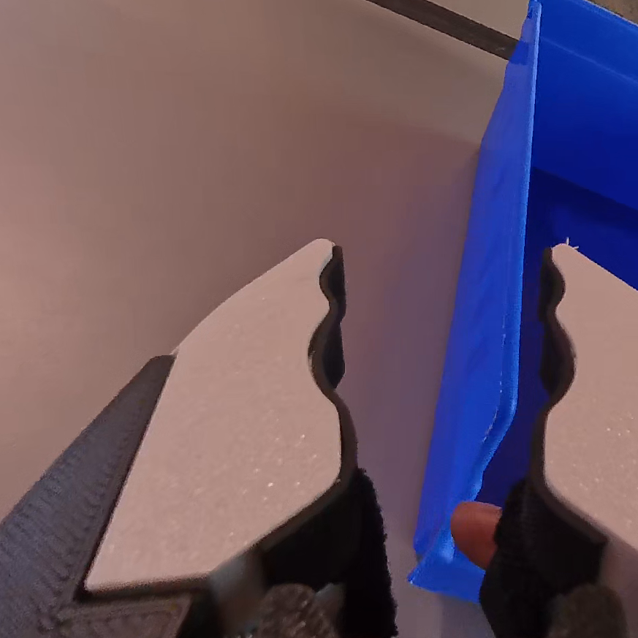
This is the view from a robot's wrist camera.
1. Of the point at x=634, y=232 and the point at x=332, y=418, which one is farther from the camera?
point at x=634, y=232
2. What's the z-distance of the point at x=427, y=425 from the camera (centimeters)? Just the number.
23.6
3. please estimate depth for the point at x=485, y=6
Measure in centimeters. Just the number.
50.4
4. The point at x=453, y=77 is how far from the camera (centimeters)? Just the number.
41.1
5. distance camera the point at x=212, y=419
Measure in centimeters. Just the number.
8.7
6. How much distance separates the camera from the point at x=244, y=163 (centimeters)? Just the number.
30.4
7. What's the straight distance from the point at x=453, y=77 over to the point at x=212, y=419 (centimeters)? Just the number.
39.4
